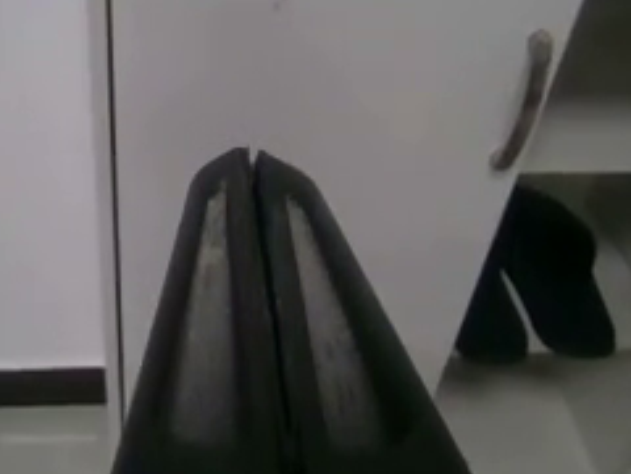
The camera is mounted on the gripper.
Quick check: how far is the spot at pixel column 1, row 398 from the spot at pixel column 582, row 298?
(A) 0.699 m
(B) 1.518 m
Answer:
A
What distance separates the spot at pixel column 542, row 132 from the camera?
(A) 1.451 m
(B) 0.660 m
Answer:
B
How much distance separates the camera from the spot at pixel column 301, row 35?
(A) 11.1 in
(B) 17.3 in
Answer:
B
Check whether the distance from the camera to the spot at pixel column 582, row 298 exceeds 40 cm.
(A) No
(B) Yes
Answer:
B
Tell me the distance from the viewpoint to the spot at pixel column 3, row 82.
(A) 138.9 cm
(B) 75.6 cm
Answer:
B
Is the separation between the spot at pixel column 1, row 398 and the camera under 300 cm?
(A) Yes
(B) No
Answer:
A
